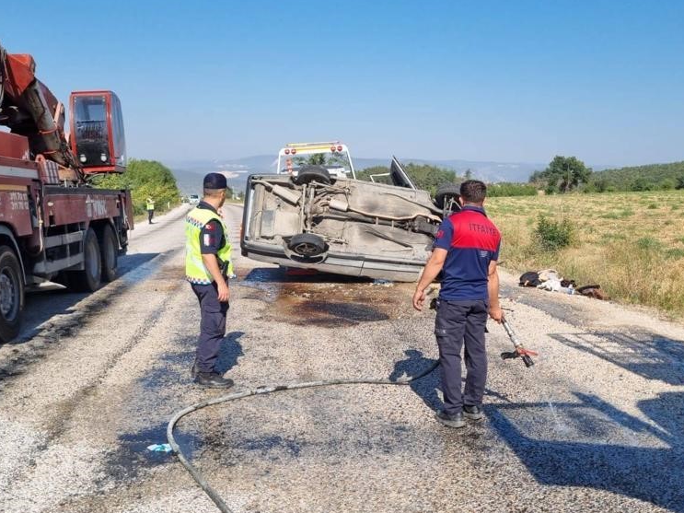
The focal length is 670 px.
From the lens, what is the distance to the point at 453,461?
3.90 metres

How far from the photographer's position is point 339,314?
8.44m

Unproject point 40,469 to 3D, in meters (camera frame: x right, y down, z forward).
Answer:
(-1.69, 1.20, 3.82)

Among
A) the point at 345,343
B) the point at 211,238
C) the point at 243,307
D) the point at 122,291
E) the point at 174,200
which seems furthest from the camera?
the point at 174,200

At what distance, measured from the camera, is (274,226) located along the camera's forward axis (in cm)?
1028

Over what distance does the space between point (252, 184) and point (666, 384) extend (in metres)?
6.83

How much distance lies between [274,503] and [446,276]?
6.19 feet

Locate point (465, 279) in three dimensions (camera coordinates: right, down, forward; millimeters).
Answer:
(825, 154, 4415)

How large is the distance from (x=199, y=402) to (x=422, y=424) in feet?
5.42

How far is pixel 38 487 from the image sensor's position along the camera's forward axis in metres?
3.59

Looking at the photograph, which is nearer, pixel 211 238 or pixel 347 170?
pixel 211 238

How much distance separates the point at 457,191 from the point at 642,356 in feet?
15.5

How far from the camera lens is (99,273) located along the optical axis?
10.9m

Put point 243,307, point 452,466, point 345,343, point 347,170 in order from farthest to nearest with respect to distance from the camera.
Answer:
point 347,170 → point 243,307 → point 345,343 → point 452,466

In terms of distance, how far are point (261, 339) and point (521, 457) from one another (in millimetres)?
3648

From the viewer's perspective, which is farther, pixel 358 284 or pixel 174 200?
pixel 174 200

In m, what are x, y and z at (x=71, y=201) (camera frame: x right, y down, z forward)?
(-3.69, -0.75, 9.28)

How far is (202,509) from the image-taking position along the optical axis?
3.31 m

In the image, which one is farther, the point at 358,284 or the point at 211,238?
the point at 358,284

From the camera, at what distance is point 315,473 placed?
3749 mm

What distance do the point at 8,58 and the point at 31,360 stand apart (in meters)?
4.12

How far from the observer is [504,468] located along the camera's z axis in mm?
3796

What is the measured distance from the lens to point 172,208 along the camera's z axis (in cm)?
5893
